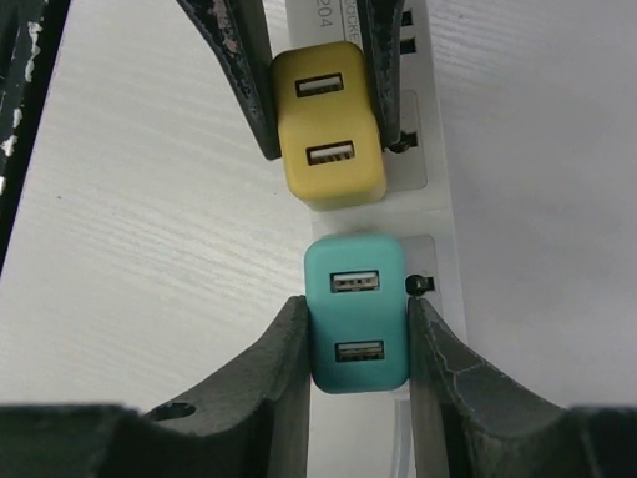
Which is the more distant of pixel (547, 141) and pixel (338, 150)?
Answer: pixel (547, 141)
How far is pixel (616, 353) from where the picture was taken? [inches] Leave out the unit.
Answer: 8.0
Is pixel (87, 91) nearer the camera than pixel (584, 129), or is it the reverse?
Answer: pixel (584, 129)
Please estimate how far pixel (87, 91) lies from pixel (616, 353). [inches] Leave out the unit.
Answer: 9.5
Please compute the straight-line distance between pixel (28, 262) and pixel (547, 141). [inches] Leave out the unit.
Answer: 8.8
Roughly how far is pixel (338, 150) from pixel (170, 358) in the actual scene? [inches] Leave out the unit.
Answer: 5.5
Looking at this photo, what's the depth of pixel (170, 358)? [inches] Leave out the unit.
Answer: 9.3
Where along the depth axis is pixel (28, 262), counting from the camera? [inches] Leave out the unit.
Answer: 9.6
